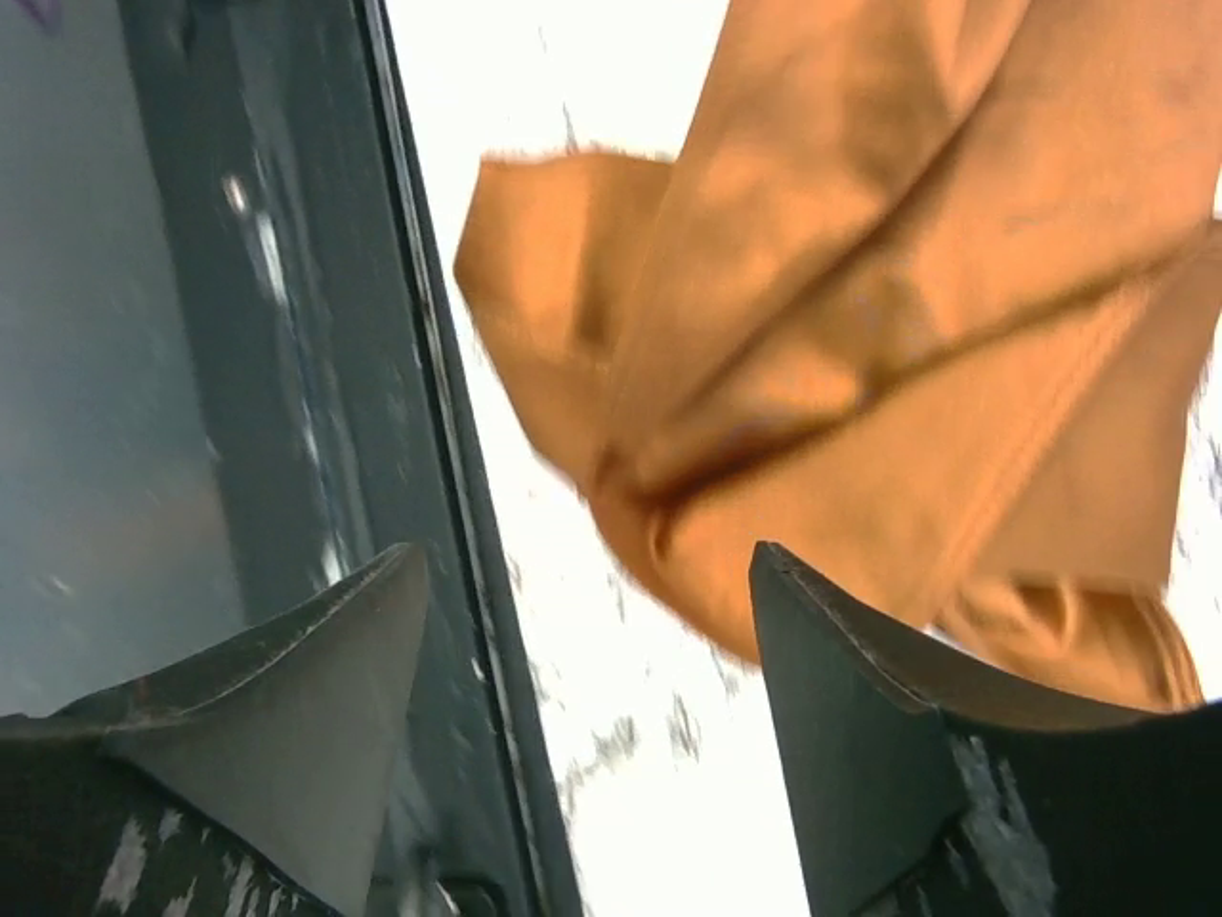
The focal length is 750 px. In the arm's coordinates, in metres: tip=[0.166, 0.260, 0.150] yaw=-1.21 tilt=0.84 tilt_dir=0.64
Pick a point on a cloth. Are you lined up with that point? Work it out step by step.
Cloth: at (888, 335)
Spot straight below the gripper: (692, 497)
Error right in the picture ≈ 0.061 m
Error up in the picture ≈ 0.051 m
Picture right, in the arm's axes = (cos(yaw), sin(yaw)) = (cos(-1.21), sin(-1.21)) = (0.353, -0.936)
Picture up, in the arm's axes = (-sin(yaw), cos(yaw)) = (0.936, 0.353)
Move = error right * picture right + error up * picture up = 0.061 * (0.353, -0.936) + 0.051 * (0.936, 0.353) = (0.069, -0.039) m
New position = tip + move = (0.166, 0.260) + (0.069, -0.039) = (0.235, 0.221) m
Length of the move = sqrt(0.069^2 + (-0.039)^2) = 0.079 m
Lined up (within 0.02 m)? 0.079 >= 0.02, so no
